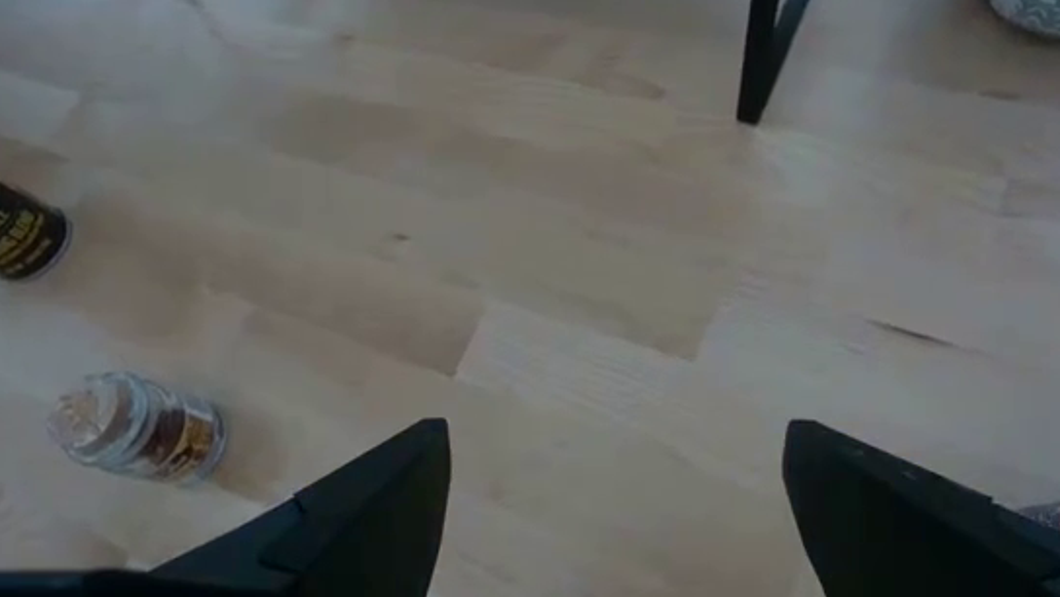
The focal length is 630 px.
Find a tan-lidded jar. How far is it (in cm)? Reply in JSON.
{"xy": [137, 430], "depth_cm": 25.5}
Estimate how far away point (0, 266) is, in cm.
34.2
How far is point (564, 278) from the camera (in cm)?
30.3
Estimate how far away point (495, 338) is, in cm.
29.7
